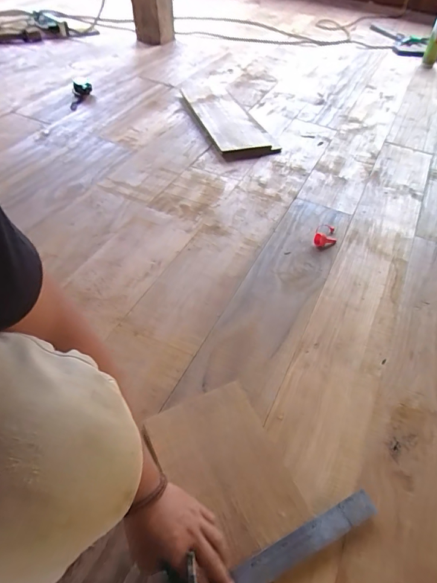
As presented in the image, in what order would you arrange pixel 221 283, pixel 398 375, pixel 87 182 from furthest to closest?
pixel 87 182, pixel 221 283, pixel 398 375

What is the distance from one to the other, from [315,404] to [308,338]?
0.15 metres

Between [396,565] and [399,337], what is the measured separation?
0.43 m

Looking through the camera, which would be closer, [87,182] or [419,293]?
[419,293]

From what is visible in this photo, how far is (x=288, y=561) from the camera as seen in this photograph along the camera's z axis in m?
0.43

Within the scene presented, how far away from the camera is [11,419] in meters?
0.20

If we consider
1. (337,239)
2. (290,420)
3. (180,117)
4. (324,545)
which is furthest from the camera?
(180,117)

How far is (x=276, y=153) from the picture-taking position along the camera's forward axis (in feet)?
4.00

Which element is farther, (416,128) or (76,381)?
(416,128)

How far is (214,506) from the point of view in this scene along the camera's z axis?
1.555ft

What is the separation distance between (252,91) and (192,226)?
0.98 meters

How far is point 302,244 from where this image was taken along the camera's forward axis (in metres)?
0.90

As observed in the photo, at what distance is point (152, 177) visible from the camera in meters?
1.11

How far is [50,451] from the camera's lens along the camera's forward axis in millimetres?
197

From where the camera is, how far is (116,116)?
1427 millimetres

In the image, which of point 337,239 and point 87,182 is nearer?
point 337,239

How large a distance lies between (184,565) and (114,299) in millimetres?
523

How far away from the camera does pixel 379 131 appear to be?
57.22 inches

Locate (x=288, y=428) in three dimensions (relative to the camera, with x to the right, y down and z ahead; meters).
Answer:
(0.123, 0.239, 0.575)

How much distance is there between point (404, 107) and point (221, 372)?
65.85 inches

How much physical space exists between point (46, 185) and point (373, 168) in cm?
104.2

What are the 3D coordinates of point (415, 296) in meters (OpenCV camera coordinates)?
(0.473, 0.013, 0.807)

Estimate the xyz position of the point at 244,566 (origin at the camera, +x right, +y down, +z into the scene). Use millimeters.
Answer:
(35, 366, 423)
